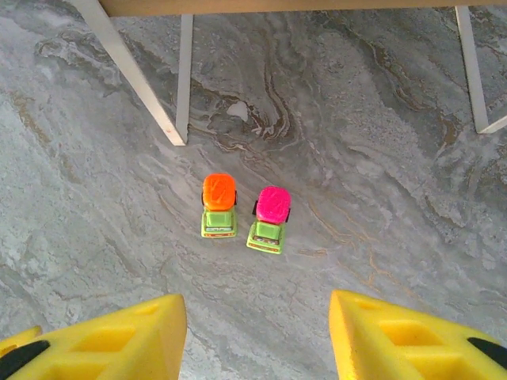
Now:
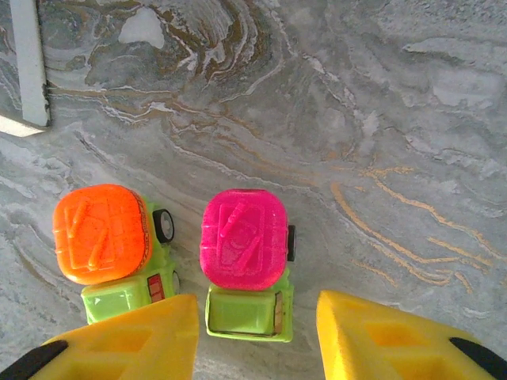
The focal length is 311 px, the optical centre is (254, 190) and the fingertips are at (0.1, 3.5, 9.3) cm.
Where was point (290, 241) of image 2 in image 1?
[288, 213]
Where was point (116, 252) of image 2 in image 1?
[227, 199]
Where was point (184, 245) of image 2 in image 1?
[240, 209]
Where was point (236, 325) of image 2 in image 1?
[264, 234]
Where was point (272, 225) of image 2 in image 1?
[285, 200]
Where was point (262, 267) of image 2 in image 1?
[279, 214]
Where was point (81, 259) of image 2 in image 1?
[214, 198]
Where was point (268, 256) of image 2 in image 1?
[282, 211]
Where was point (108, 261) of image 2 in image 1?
[224, 201]
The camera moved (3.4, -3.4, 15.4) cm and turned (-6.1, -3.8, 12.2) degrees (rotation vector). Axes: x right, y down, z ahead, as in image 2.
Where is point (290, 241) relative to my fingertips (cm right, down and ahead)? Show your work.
Match in image 1: (288, 213)
Lens distortion: small
Corrected for the turn = (288, 213) rotated by (6.1, 3.8, -12.2) degrees = (309, 170)
Parallax in y = 170 - 241 = -71 px
Pixels from centre = 170 - 190 = -20 px
Depth = (focal length * move down - pixels from centre * move ahead) / parallax = (311 * (-3.4) - (-20) * 15.4) / (-71) = (-1057.4 - (-308)) / (-71) = -749.4 / (-71) = 10.6 cm
Right of the camera = (x - centre x) * depth / focal length = (290 - 254) * 10.6 / 311 = 1.2 cm
Down from the camera = (y - centre y) * depth / focal length = (241 - 190) * 10.6 / 311 = 1.7 cm
From the fingertips = (right, down, depth) - fingertips = (1.2, 1.7, 10.6) - (0.1, 3.5, 9.3) = (1.1, -1.8, 1.3) cm
Between the fingers? no
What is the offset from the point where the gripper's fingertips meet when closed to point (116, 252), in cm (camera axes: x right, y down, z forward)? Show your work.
Match in image 1: (227, 199)
Lens distortion: small
Corrected for the turn = (227, 199) rotated by (6.1, 3.8, -12.2) degrees = (247, 169)
Parallax in x = 247 - 116 = 131 px
Pixels from centre = 247 - 254 = -7 px
Depth = (focal length * move right - pixels from centre * move ahead) / parallax = (311 * 3.4 - (-7) * 15.4) / 131 = (1057.4 - (-107.8)) / 131 = 1165.2 / 131 = 8.9 cm
Right of the camera = (x - centre x) * depth / focal length = (116 - 254) * 8.9 / 311 = -3.9 cm
Down from the camera = (y - centre y) * depth / focal length = (252 - 190) * 8.9 / 311 = 1.8 cm
From the fingertips = (right, down, depth) - fingertips = (-3.9, 1.8, 8.9) - (0.1, 3.5, 9.3) = (-4.0, -1.7, -0.4) cm
Between the fingers? no
